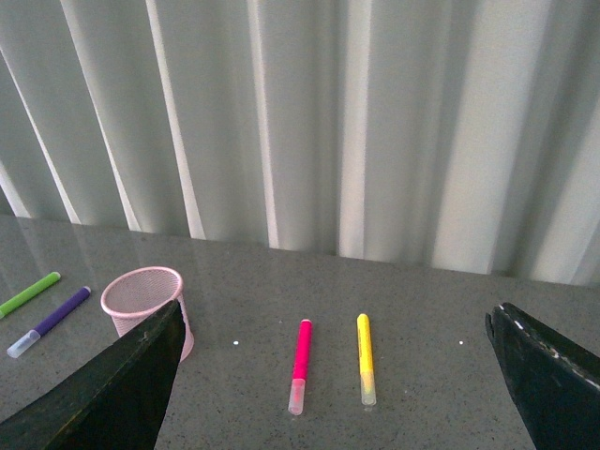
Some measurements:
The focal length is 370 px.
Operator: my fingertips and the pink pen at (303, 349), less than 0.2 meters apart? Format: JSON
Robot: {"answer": false}
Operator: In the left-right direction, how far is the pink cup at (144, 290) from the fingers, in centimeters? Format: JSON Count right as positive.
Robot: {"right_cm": -20.9}
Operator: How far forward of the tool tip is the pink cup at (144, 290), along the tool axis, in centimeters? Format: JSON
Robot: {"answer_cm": 29.9}
